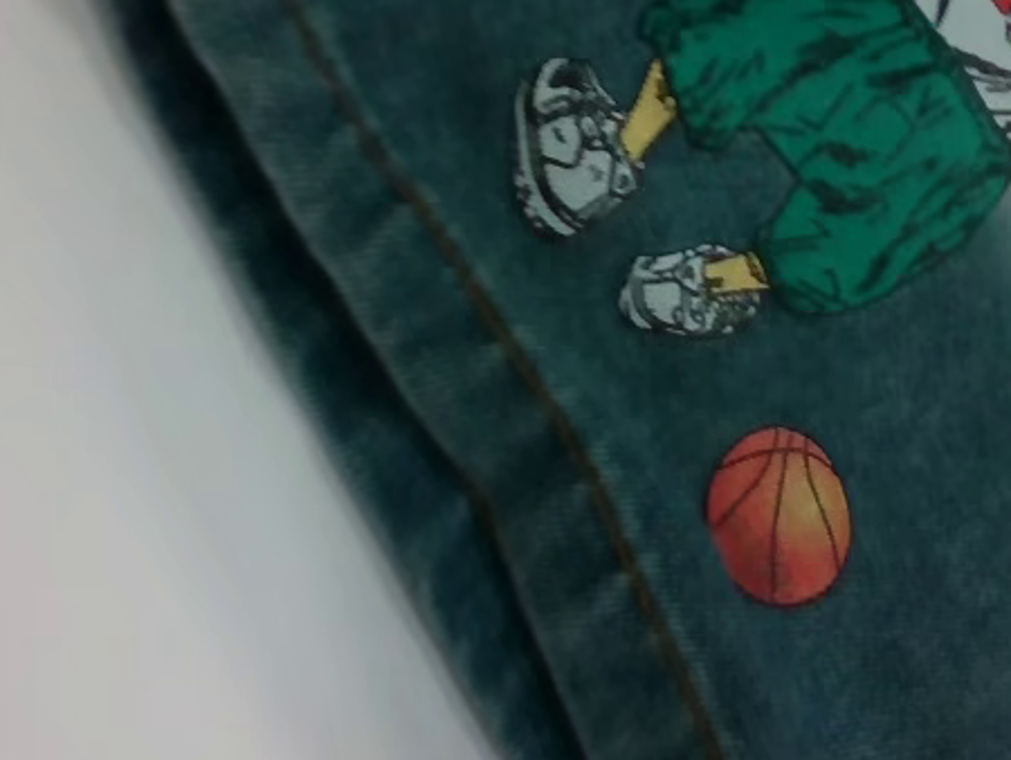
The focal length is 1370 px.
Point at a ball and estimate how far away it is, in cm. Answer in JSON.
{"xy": [778, 518], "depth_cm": 21.3}
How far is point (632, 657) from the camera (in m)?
0.19
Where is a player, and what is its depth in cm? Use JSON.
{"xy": [949, 61], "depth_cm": 24.5}
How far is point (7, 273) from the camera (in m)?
0.17
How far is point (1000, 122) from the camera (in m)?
0.25
